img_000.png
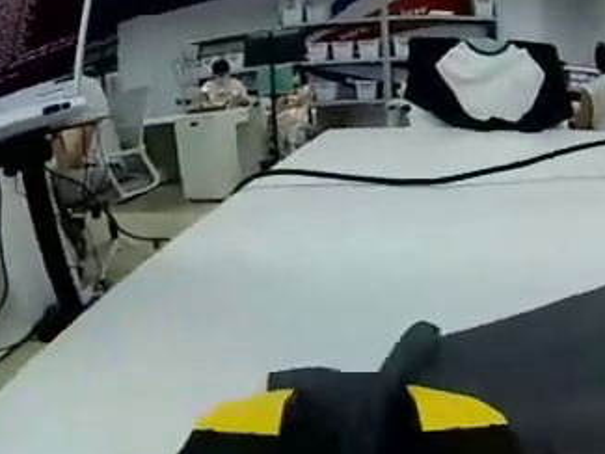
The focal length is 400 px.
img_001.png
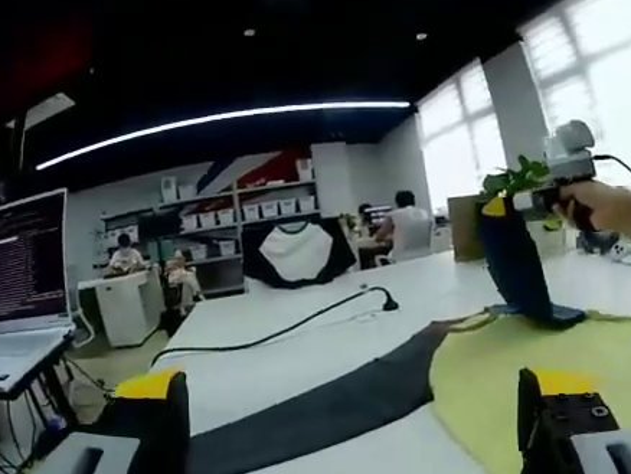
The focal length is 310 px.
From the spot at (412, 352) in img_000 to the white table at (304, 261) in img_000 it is 0.112 m.
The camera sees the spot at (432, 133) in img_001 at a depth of 4.000 m.
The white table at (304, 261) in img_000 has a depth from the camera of 0.238 m.
